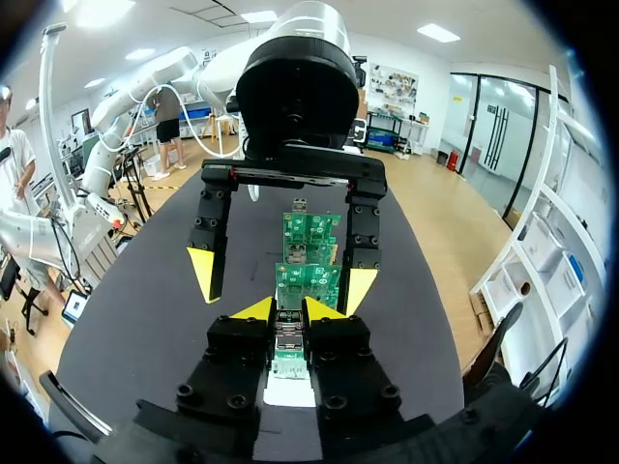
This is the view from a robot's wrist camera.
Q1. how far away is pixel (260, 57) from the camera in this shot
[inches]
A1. 2.8 inches

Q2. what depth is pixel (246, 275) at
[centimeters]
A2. 33.4 centimeters

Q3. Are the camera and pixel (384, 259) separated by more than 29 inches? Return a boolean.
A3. false

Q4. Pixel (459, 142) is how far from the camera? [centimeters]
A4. 299.3 centimeters

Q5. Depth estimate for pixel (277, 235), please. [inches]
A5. 16.7 inches

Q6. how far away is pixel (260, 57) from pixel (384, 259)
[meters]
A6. 0.383 meters

